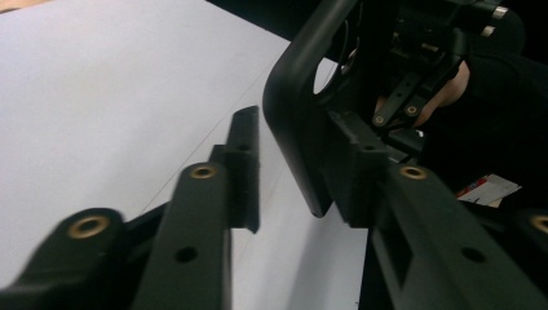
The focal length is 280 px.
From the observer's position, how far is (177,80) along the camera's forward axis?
36.1cm

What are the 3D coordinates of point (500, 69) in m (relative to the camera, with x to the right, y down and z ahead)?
(0.216, -0.082, 0.265)

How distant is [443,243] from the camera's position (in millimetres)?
56

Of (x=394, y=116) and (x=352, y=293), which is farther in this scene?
(x=352, y=293)

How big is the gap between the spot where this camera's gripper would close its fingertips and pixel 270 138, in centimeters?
23.6

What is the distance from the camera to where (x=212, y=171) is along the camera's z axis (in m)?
0.082

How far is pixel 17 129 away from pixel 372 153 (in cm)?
31.1

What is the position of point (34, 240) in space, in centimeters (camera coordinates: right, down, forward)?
(-17.3, 6.2, 20.1)

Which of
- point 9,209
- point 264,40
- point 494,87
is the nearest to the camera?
point 9,209

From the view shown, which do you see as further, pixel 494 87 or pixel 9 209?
pixel 494 87

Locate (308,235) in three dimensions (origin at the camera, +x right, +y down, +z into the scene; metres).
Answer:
(0.033, 0.078, 0.272)

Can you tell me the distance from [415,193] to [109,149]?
27.6cm

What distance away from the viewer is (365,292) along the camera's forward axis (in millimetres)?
252

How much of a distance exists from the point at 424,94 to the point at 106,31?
40.5cm

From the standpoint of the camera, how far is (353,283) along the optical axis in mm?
254

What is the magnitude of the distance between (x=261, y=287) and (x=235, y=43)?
38.2cm

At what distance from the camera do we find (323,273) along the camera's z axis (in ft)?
0.825

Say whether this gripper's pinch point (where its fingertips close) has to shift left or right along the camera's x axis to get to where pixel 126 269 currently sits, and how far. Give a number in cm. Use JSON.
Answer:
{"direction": "left", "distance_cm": 3.9}

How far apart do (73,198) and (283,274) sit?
0.185 m

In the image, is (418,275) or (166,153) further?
(166,153)

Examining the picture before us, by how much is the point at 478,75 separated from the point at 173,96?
1.061ft

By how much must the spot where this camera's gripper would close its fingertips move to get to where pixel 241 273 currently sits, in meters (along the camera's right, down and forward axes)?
(-0.032, 0.101, 0.122)

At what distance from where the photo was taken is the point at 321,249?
26.6 centimetres

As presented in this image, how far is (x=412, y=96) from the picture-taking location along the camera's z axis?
0.195 metres

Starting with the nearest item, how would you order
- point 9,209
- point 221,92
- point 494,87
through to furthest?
1. point 9,209
2. point 494,87
3. point 221,92

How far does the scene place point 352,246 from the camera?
0.917ft

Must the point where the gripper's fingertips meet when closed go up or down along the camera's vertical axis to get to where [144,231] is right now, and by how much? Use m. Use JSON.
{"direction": "down", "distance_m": 0.025}
